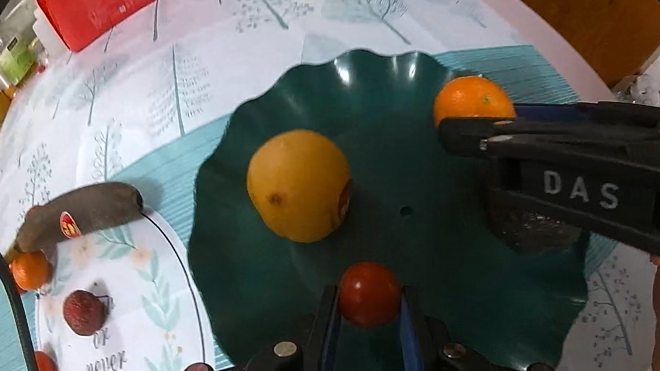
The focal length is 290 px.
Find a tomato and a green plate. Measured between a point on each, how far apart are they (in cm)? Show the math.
Tomato: at (370, 290), depth ≈ 11.2 cm
Green plate: at (417, 216), depth ≈ 16.6 cm
Difference in the image plane ≈ 4.1 cm
Depth difference = 16.6 − 11.2 = 5.4 cm
Distance = √(difference in the image plane² + depth difference²) = √(4.1² + 5.4²) = 6.8 cm
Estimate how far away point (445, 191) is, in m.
0.172
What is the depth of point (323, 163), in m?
0.124
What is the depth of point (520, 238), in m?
0.136
